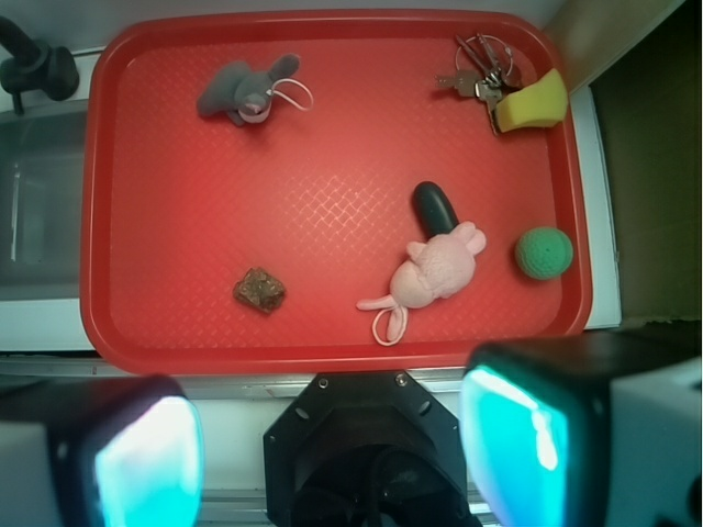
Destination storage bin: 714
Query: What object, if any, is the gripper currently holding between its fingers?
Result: Nothing; the gripper is empty.
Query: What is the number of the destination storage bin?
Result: Bin 714
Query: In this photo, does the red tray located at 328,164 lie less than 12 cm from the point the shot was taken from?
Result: no
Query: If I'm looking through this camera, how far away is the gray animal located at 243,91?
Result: 28.5 cm
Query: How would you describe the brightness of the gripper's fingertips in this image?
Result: The fingertips appear very bright, with a glowing blue-white light.
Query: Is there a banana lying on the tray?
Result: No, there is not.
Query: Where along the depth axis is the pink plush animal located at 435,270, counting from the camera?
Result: 27.1 cm
